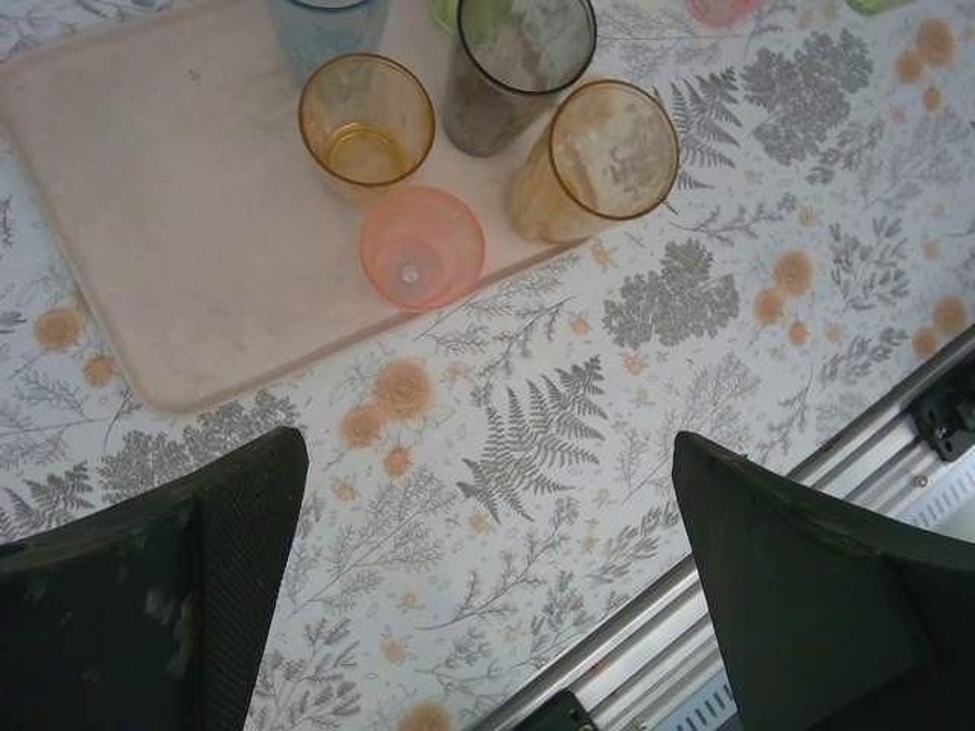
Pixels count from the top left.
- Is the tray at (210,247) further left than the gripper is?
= Yep
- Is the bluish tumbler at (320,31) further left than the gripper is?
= Yep
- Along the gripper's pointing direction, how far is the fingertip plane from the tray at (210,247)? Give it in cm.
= 26.0
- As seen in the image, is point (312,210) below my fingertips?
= Nope
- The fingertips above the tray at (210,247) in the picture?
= Nope
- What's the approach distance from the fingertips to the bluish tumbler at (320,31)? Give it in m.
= 0.278
